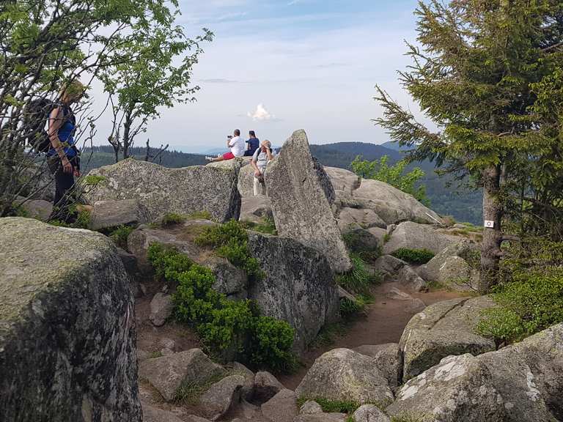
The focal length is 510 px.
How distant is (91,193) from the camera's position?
50.7 ft

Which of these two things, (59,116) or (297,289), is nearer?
(59,116)

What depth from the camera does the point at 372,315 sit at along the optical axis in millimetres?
16281

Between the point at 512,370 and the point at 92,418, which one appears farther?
the point at 512,370

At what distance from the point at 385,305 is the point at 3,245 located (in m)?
14.5

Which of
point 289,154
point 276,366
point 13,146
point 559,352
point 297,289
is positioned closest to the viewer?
point 13,146

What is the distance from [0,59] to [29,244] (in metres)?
4.23

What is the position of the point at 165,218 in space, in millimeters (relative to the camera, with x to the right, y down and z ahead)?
(-2870, 190, 12547)

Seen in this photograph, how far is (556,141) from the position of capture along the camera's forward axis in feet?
40.6

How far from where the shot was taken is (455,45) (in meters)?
14.0

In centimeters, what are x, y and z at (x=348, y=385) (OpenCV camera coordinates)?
(113, 295, 859)

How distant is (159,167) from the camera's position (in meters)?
16.1

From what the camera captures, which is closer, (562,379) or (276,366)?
(562,379)

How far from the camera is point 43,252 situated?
13.8ft

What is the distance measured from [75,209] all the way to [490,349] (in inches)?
348

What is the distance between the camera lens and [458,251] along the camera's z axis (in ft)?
67.5

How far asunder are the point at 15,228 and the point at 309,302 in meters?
9.97

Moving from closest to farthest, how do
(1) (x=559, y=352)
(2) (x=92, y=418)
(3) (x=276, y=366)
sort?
(2) (x=92, y=418)
(1) (x=559, y=352)
(3) (x=276, y=366)

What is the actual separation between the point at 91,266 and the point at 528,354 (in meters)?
7.55

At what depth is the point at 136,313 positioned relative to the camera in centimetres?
1009

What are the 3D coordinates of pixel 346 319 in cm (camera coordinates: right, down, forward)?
(200, 333, 1563)

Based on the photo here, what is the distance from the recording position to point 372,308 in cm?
1688

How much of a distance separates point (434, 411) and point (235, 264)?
5996 millimetres
